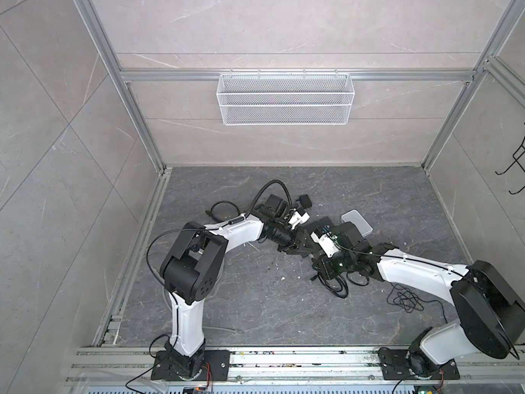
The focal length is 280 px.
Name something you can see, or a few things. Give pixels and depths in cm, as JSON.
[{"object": "black power adapter with cord", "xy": [305, 201], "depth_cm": 109.8}, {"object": "white wire mesh basket", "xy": [327, 101], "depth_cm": 90.9}, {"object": "thin black tangled wire", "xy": [400, 295], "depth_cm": 86.9}, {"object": "aluminium frame rail front", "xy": [89, 365], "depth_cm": 76.4}, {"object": "small black coiled cable", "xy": [209, 212], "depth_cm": 106.2}]
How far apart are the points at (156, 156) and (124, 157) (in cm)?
20.2
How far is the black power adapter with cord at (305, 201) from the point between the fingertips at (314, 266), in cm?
29.0
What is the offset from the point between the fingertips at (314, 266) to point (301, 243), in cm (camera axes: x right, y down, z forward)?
-4.6, -8.3, -6.4
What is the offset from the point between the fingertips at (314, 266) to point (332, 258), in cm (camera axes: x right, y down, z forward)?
4.1, -4.8, -9.6
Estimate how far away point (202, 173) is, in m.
1.215
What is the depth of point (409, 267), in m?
0.567
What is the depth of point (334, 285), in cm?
89.2
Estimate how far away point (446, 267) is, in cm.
51.6
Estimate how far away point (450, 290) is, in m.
0.463
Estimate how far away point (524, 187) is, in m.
0.767
